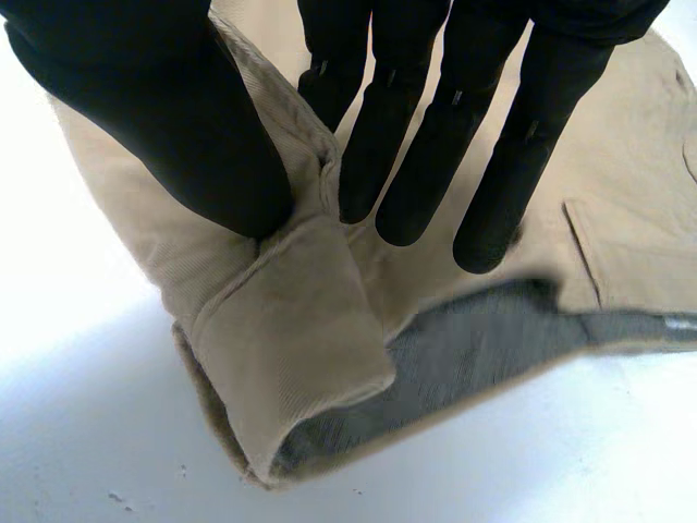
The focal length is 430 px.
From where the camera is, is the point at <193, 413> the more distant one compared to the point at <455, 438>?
No
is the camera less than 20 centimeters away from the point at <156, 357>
Yes
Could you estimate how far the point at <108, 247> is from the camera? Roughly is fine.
I'd say 13 centimeters.
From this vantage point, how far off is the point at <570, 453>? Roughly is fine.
17 centimeters.
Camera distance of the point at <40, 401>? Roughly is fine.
Maybe 11 centimeters.
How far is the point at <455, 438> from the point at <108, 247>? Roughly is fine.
It comes to 13 centimeters.
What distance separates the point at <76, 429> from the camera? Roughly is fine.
It's roughly 11 centimeters from the lens.
